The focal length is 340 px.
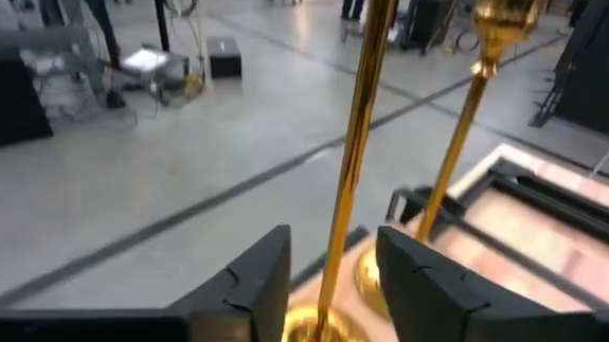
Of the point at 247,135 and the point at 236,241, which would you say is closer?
the point at 236,241

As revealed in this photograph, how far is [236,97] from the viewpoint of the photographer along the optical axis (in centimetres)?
281.5

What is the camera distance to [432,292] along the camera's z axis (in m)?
0.069

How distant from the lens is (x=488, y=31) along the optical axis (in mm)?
136

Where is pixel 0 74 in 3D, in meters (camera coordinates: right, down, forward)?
(-1.640, -0.519, 1.841)

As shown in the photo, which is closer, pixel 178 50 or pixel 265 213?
pixel 265 213

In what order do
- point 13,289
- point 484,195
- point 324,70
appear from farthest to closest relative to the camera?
point 324,70, point 13,289, point 484,195

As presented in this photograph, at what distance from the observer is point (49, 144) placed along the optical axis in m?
2.098

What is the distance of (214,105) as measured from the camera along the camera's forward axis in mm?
2685

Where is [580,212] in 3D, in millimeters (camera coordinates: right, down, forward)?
(438, 66, 537)

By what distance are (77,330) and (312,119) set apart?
2.598 m

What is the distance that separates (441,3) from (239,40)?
7.492 ft

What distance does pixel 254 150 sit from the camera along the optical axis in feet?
7.276

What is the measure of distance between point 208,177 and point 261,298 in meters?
1.973

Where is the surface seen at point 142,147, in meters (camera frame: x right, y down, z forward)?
(-1.019, -0.145, 2.147)

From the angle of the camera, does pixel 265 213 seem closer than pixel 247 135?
Yes

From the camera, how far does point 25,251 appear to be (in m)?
1.448

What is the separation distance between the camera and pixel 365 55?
9.2 cm

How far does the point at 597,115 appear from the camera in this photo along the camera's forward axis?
8.488ft

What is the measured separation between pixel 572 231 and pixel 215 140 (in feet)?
6.727

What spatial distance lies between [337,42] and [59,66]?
2888 millimetres

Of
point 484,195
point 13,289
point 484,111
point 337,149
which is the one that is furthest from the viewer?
point 484,111

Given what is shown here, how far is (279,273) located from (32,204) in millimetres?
2088
